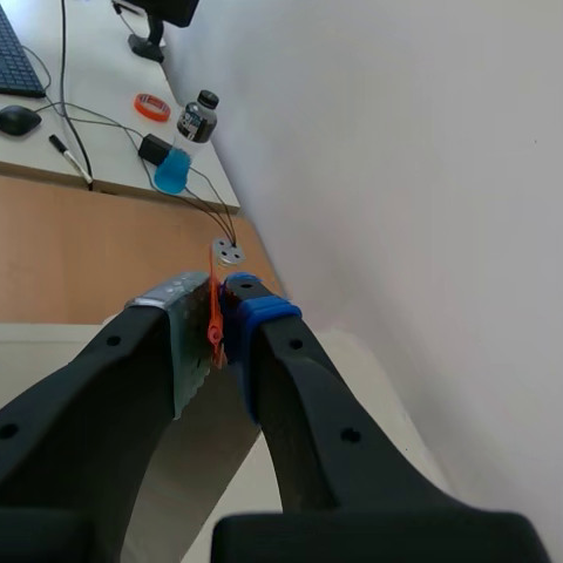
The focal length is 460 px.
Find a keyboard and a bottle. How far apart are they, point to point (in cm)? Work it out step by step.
Keyboard: pixel (4, 67), depth ~ 93.1 cm
Bottle: pixel (197, 122), depth ~ 86.0 cm
Gap across the image ~ 43.3 cm
Depth gap = 93.1 - 86.0 = 7.1 cm
Distance = sqrt(gap across the image**2 + depth gap**2) = sqrt(43.3**2 + 7.1**2) = 43.9 cm
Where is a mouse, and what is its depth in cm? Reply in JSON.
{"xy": [14, 120], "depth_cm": 82.7}
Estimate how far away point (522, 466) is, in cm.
56.7
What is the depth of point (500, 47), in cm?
60.2
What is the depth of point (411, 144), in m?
0.717
